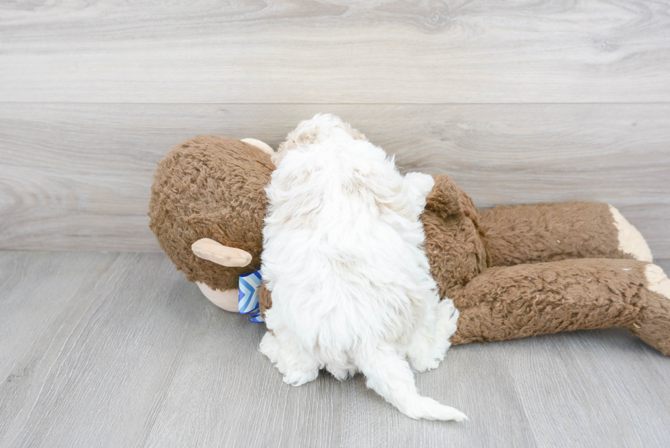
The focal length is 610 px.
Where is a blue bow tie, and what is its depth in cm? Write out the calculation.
Pixel: (249, 296)
Edges: (249, 273), (251, 321)
Size in pixels = sqrt((251 - 249)**2 + (321 - 273)**2) = 48 px
True size ~ 4.5 cm
Distance from the camera = focal length * true size / size in pixels = 610 * 4.5 / 48 = 57.2 cm
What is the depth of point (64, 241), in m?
0.745
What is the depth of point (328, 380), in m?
0.533
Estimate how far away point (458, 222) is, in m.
0.565
